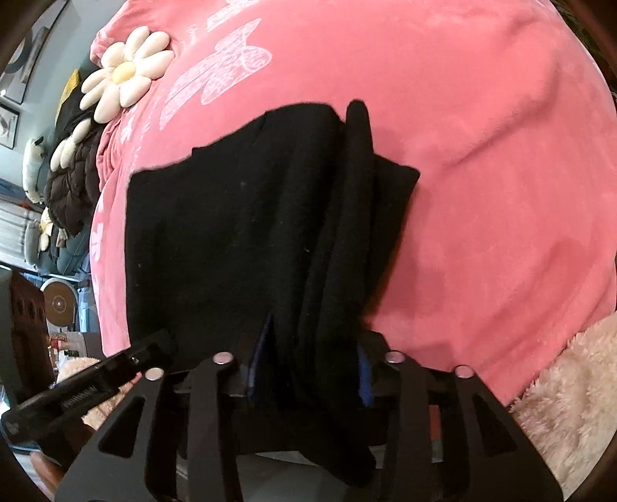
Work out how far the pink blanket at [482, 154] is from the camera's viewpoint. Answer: 4.8 in
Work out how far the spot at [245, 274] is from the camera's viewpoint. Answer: 5.6 in
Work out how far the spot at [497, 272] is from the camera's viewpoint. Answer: 4.3 in
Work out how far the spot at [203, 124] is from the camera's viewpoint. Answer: 8.7 in
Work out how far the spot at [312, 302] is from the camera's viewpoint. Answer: 4.4 in
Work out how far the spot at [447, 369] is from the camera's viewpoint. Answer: 4.5 in
